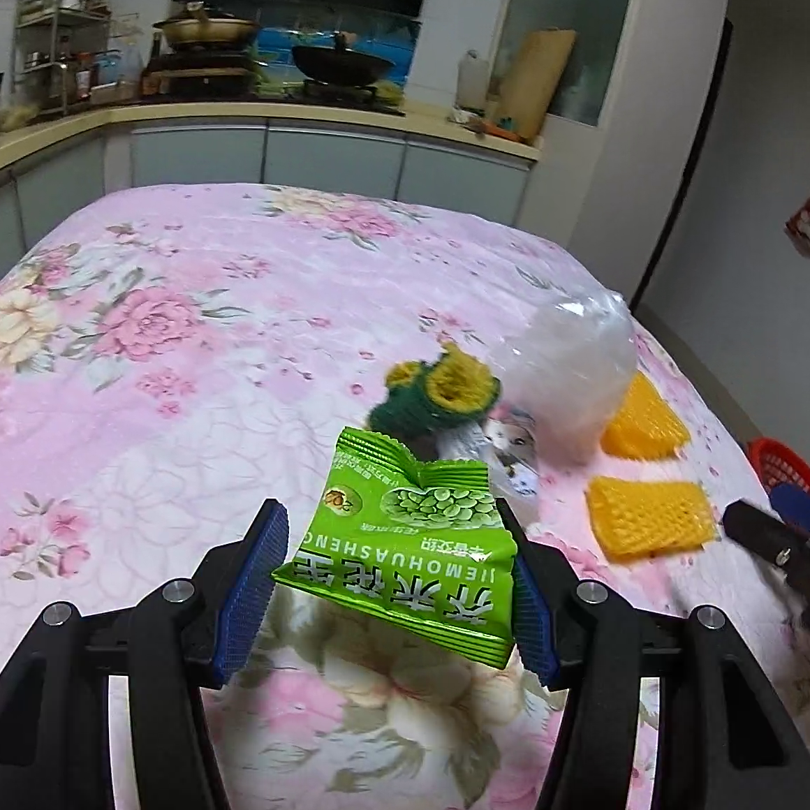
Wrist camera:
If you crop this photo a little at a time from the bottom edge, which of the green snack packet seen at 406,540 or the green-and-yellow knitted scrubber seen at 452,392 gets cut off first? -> the green snack packet
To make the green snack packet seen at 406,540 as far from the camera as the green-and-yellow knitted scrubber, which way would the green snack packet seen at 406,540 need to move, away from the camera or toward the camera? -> away from the camera
